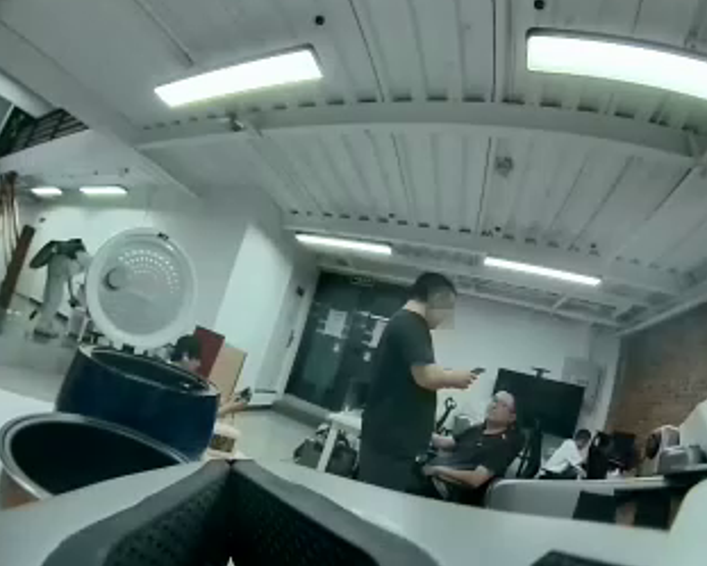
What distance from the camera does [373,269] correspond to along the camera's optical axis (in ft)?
17.391

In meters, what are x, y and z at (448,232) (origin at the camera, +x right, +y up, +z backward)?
(1.105, 0.566, -4.119)

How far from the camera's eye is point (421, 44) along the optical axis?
1.857 meters

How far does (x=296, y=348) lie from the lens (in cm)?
526.0

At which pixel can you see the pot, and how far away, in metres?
(76, 455), 0.299 metres

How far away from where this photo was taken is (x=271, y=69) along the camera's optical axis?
1671 mm

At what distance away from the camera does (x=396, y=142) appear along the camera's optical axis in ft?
9.172

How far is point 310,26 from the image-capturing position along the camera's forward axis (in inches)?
71.18

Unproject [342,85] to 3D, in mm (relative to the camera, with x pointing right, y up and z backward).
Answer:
(-10, 1373, -2274)

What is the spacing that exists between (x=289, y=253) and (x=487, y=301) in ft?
9.542

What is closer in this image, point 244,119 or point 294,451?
point 244,119

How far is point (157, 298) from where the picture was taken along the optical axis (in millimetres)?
663

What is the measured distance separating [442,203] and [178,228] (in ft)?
10.464

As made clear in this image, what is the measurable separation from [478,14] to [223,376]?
3.819 meters

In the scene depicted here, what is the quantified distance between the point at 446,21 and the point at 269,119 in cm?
151.9

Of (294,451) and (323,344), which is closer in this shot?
(294,451)

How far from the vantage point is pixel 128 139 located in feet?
9.756

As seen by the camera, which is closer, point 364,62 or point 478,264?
point 364,62
